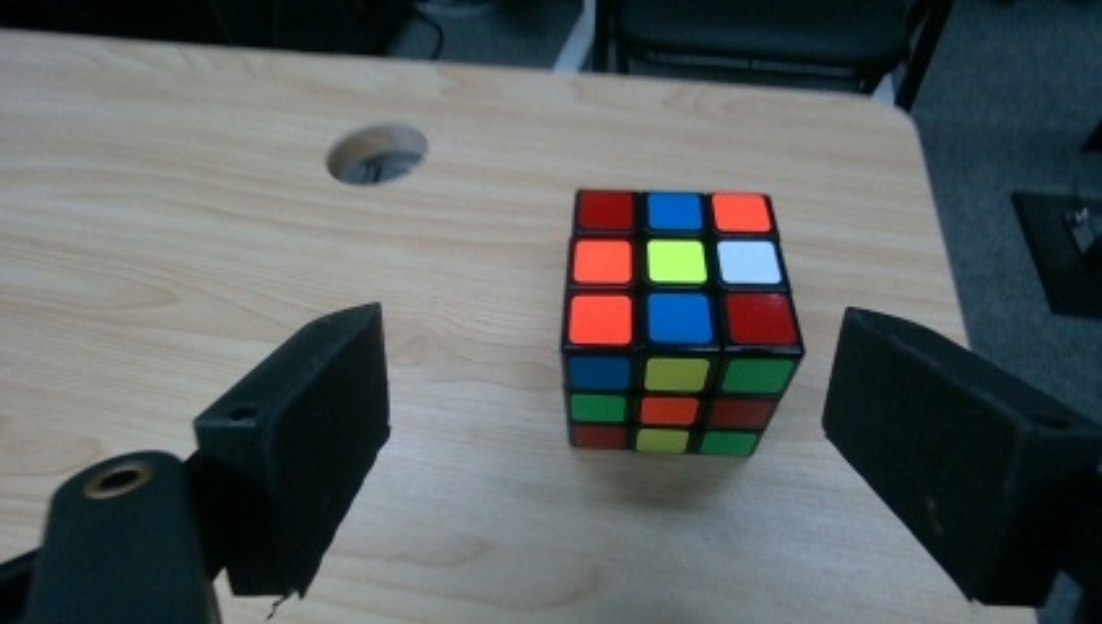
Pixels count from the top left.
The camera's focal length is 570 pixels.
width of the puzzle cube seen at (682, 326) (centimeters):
5.5
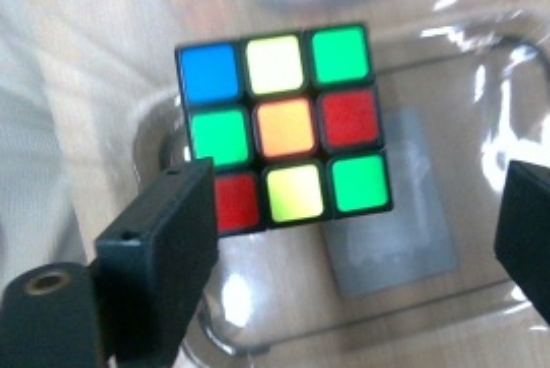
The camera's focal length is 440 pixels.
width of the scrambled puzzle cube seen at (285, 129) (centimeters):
5.4
